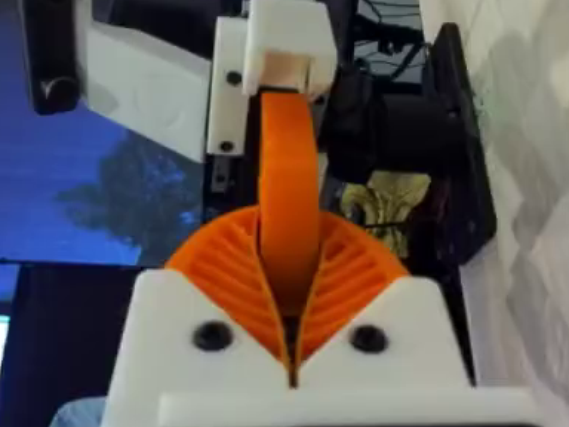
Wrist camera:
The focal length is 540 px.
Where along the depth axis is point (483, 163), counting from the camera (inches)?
Its depth is about 15.6 in.

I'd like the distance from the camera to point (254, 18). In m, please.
Looks like 0.220 m.

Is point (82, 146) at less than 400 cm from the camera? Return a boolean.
true

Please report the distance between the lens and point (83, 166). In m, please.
2.469 m or so.

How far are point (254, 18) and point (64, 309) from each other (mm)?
Around 1711 mm, point to point.

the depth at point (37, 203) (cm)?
It's about 237.7 cm away.

